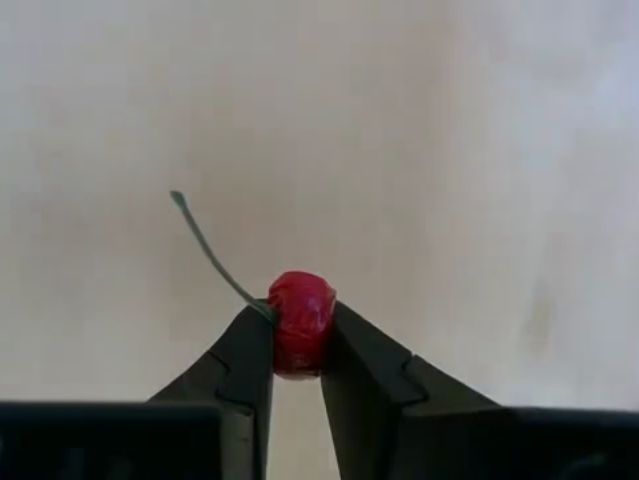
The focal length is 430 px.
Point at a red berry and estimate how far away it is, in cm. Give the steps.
Pixel: (302, 295)
Opposite edges: (301, 272), (301, 376)
Apparent span = 376 - 272 = 104 px
True span: about 2.4 cm
Depth = focal length * true span / apparent span = 430 * 2.4 / 104 = 9.9 cm
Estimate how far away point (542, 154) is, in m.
0.147
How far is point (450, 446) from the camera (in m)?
0.046
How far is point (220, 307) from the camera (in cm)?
14.4
